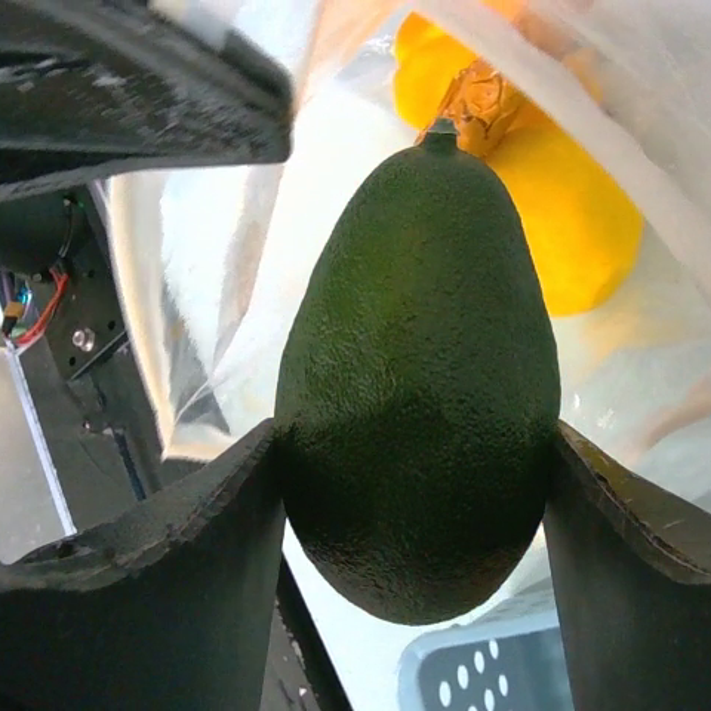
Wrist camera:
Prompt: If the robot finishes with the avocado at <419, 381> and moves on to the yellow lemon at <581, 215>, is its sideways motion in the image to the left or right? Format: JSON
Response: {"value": "right"}

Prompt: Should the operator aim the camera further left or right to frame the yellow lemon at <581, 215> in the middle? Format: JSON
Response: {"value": "right"}

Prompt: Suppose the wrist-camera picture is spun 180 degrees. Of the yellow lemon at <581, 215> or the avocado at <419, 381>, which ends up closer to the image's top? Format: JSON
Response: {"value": "the avocado"}

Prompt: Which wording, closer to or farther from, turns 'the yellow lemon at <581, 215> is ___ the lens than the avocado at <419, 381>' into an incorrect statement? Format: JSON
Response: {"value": "closer to"}

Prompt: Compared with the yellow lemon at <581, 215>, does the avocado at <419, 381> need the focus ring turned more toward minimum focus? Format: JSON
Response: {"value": "yes"}

